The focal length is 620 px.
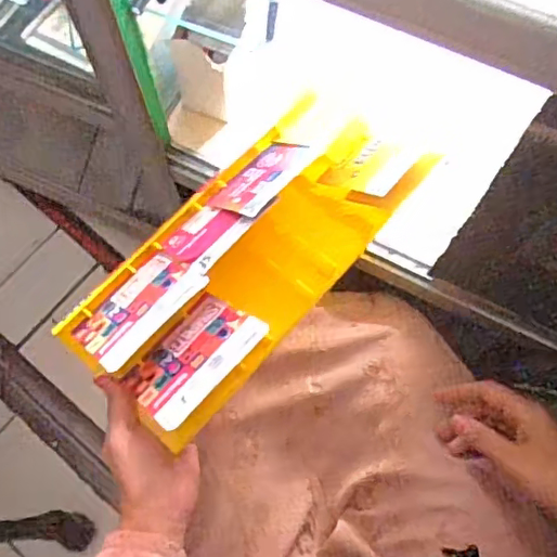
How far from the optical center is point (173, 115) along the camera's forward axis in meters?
0.671

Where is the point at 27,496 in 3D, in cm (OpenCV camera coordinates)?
(-43.7, 38.0, 108.9)

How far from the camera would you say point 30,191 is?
4.031 ft

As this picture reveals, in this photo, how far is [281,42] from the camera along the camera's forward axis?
0.705 meters

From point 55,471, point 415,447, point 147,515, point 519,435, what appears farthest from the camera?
point 55,471

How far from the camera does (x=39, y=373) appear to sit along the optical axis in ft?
3.791

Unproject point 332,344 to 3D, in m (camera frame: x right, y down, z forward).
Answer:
(0.052, 0.064, 0.616)

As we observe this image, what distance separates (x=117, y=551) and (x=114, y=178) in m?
0.845

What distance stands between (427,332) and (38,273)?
0.824 meters

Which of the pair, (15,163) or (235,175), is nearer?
(235,175)

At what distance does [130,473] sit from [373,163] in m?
0.322

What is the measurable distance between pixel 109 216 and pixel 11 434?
0.434 m

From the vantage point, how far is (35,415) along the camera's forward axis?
3.766ft

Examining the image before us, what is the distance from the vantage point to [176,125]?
674 mm

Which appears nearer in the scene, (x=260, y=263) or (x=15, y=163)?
(x=260, y=263)

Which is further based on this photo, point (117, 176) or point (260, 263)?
point (117, 176)

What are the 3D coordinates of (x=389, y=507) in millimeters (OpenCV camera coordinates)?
(95, 196, 548)

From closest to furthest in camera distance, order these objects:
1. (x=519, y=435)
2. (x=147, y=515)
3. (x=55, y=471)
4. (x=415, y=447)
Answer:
(x=147, y=515), (x=519, y=435), (x=415, y=447), (x=55, y=471)

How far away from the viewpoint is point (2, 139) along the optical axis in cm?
120.6

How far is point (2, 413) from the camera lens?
1.119 m

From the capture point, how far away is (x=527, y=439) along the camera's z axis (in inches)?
19.48

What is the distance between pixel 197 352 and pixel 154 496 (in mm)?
108

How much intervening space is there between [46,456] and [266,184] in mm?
828
